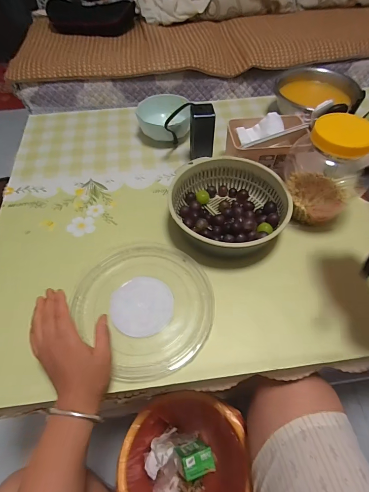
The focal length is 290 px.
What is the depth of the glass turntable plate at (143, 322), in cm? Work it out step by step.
Edges: (70, 311), (214, 311)
Real size: about 24.8 cm
Size in the image = 214 - 70 = 144 px
Distance = focal length * real size / size in the image = 290 * 24.8 / 144 = 49.9 cm
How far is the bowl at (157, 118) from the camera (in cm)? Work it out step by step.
Edges: (136, 115), (190, 115)
Real size: about 13.9 cm
Size in the image = 190 - 136 = 54 px
Distance = focal length * real size / size in the image = 290 * 13.9 / 54 = 74.6 cm
